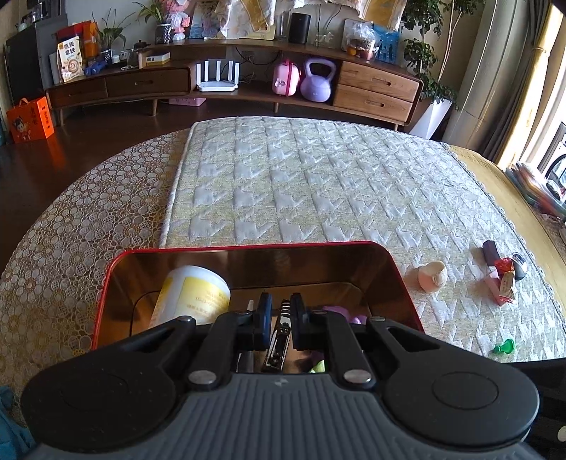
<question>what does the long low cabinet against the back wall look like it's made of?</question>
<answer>brown wood</answer>
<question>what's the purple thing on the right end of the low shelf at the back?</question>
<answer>a kettlebell</answer>
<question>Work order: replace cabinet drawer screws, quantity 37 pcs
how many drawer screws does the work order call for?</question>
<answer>The work order calls for 37 pcs.</answer>
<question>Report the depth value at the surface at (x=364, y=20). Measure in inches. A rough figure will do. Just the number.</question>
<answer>46</answer>
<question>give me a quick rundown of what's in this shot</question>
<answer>A black gripper is over a brown, red-rimmed container holding a few items on a table with a pale quilted-pattern cover, with a wooden cabinet, plants and a purple kettlebell in the background.</answer>
